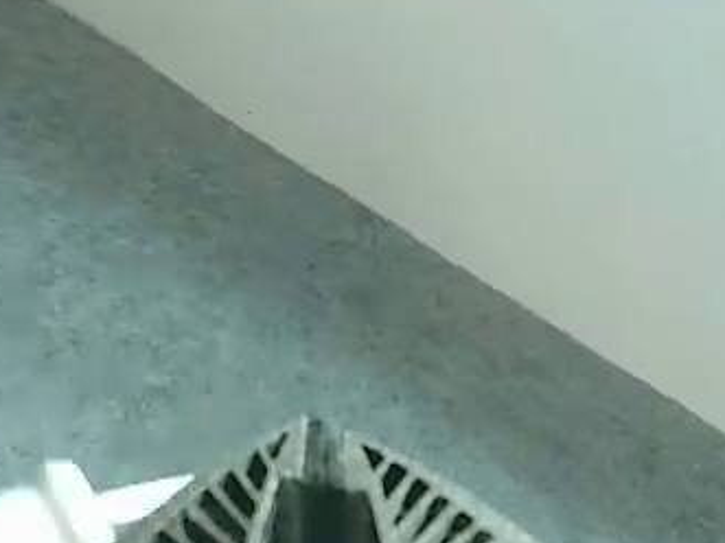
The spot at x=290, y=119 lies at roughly 53.3cm from the camera.
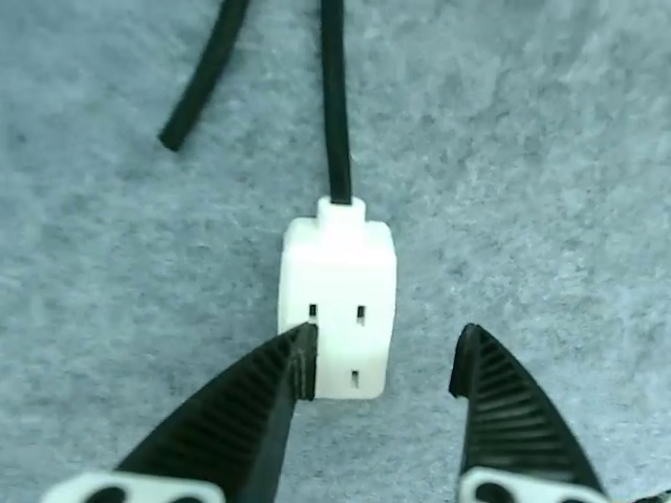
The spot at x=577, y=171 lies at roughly 12.7cm from the camera.
